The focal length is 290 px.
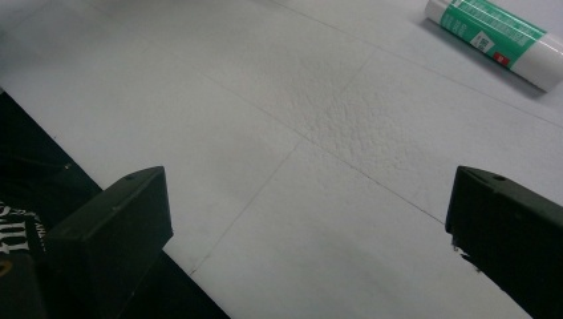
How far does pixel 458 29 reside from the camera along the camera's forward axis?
0.653 feet

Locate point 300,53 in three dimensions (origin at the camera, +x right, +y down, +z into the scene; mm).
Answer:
(15, -81, 222)

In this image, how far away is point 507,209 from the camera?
68mm

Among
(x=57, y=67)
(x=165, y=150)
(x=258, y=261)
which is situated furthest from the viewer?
(x=57, y=67)

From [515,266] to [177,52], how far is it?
0.249m

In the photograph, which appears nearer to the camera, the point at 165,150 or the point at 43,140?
the point at 165,150

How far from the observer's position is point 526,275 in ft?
0.213

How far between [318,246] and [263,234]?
32 millimetres

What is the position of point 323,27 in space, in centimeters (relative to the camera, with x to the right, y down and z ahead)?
(3.4, -10.5, 23.0)

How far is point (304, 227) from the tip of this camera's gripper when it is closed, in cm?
6.5

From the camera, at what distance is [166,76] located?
0.229 meters

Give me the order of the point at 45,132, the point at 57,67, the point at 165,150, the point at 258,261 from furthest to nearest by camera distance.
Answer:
the point at 57,67 > the point at 45,132 > the point at 165,150 > the point at 258,261

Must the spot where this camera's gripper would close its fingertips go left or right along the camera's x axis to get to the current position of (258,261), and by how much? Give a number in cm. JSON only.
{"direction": "left", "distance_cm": 2.2}

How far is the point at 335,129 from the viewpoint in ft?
0.629

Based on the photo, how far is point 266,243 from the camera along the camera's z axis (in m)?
0.167

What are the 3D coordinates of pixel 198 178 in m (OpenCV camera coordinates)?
(-0.054, 0.013, 0.189)

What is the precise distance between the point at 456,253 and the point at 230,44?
8.38 inches

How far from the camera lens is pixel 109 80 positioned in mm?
235

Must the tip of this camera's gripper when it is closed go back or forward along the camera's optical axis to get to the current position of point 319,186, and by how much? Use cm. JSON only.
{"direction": "forward", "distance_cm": 6.5}

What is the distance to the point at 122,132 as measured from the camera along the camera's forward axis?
21.2 centimetres

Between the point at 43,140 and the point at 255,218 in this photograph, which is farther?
the point at 43,140

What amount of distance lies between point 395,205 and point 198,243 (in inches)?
4.64

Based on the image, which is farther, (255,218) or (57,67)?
(57,67)

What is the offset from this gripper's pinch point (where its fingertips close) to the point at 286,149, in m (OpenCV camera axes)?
(-0.005, -0.013, 0.078)

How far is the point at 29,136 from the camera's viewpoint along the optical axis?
0.264 m

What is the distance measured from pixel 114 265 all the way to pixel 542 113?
237mm
